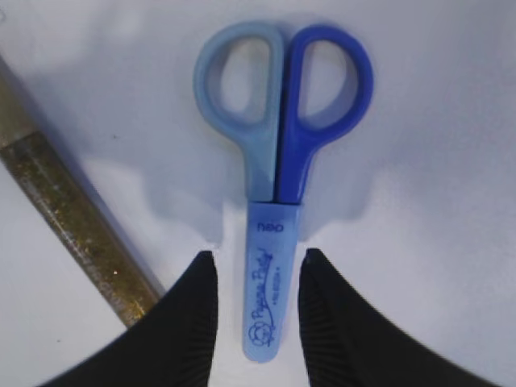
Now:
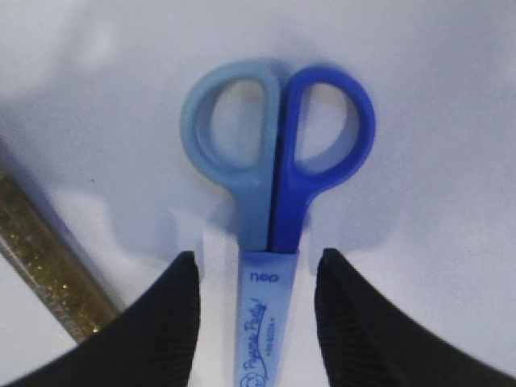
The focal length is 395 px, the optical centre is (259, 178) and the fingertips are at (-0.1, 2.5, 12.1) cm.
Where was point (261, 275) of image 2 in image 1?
[267, 225]
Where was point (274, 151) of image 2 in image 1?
[279, 106]
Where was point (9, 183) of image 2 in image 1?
[38, 136]
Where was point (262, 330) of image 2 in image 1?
[268, 279]
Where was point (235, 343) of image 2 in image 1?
[244, 292]
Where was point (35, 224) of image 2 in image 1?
[62, 175]
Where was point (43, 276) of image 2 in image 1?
[68, 223]
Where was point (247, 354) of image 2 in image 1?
[255, 303]
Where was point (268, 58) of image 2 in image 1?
[274, 18]
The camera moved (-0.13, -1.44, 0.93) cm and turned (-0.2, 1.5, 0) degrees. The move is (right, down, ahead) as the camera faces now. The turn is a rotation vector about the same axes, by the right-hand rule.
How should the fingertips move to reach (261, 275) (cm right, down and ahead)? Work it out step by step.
Match in image 1: (267, 225)
Lens distortion: small
With the camera's turn undone = (267, 225) rotated by (0.2, -1.5, 0) degrees = (257, 224)
Disparity in y = 224 - 275 = -51 px
Pixels from centre = 224 - 178 = 46 px
Depth = (focal length * move down - pixels from centre * move ahead) / disparity = (395 * (-1.44) - 46 * 0.93) / (-51) = (-568.8 - 42.78) / (-51) = -611.58 / (-51) = 12.0 cm
Right of the camera = (x - centre x) * depth / focal length = (261 - 259) * 12.0 / 395 = 0.1 cm
Down from the camera = (y - centre y) * depth / focal length = (275 - 178) * 12.0 / 395 = 2.9 cm
From the fingertips = (right, down, depth) - fingertips = (0.1, 2.9, 12.0) - (-0.1, 2.5, 12.1) = (0.2, 0.4, -0.1) cm
Would closing now pinch that exact spot? yes
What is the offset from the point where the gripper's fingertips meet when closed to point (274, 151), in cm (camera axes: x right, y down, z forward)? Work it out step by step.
Match in image 1: (279, 106)
Lens distortion: small
With the camera's turn undone = (279, 106) rotated by (0.2, -1.5, 0) degrees = (269, 105)
Disparity in y = 105 - 151 = -46 px
Pixels from centre = 105 - 178 = -73 px
Depth = (focal length * move down - pixels from centre * move ahead) / disparity = (395 * (-1.44) - (-73) * 0.93) / (-46) = (-568.8 - (-67.89)) / (-46) = -500.91 / (-46) = 10.9 cm
Right of the camera = (x - centre x) * depth / focal length = (274 - 259) * 10.9 / 395 = 0.4 cm
Down from the camera = (y - centre y) * depth / focal length = (151 - 178) * 10.9 / 395 = -0.7 cm
From the fingertips = (right, down, depth) - fingertips = (0.4, -0.7, 10.9) - (-0.1, 2.5, 12.1) = (0.5, -3.2, -1.2) cm
Would closing now pinch that exact spot? no
